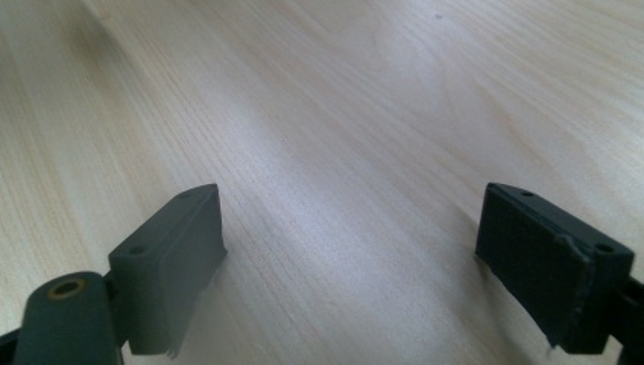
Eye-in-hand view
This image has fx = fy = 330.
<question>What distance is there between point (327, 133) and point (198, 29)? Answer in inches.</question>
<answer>3.4</answer>
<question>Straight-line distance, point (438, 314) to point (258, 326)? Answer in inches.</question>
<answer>2.1</answer>
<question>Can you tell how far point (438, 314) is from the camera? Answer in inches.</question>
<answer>3.8</answer>
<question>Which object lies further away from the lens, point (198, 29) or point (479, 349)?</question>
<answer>point (198, 29)</answer>
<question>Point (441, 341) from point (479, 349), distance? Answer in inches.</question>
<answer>0.4</answer>
